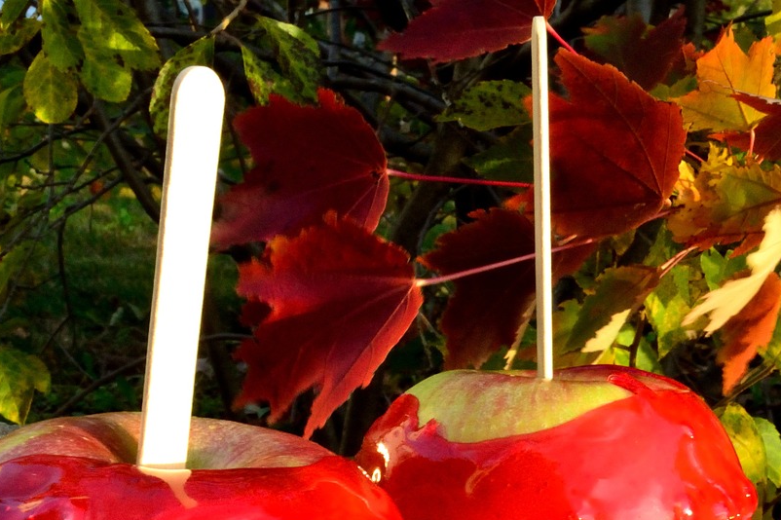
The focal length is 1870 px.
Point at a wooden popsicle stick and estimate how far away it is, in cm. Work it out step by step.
Location: (181, 267)
Endpoints: (163, 468), (200, 69)
Apparent size = sqrt((200 - 163)^2 + (468 - 69)^2) = 401 px
Actual size ≈ 6.9 cm
Distance from the camera = focal length * actual size / apparent size = 1870 * 6.9 / 401 = 32.2 cm
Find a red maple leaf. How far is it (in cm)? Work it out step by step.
Location: (323, 315)
Endpoints: (271, 417), (373, 235)
Apparent size = sqrt((373 - 271)^2 + (417 - 235)^2) = 209 px
Actual size ≈ 4.0 cm
Distance from the camera = focal length * actual size / apparent size = 1870 * 4.0 / 209 = 35.8 cm
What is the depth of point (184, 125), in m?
0.316
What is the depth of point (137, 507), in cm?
30.9
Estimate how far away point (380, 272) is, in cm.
35.6
